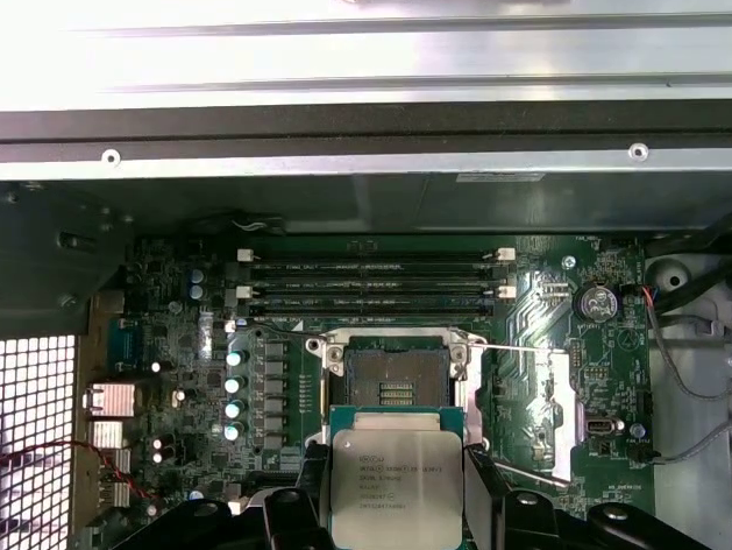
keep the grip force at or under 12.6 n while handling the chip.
Depth check: is the cpu at x=396, y=489 in front of pixel x=212, y=374 from the camera's point of view? (Y/N) Y
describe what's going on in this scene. a black gripper is holding a cpu just in front of an open socket on a green motherboard. the board sits inside a metal computer case, with empty memory slots behind the socket and some loose cables at the sides.
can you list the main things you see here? motherboard, cpu, cpu socket, memory slots, coin cell battery, cables, metal case, black gripper
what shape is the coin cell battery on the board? round, like a disc
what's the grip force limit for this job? 12.6 n
i need the depth for pixel x=524, y=470
In cm, please. 25.3 cm
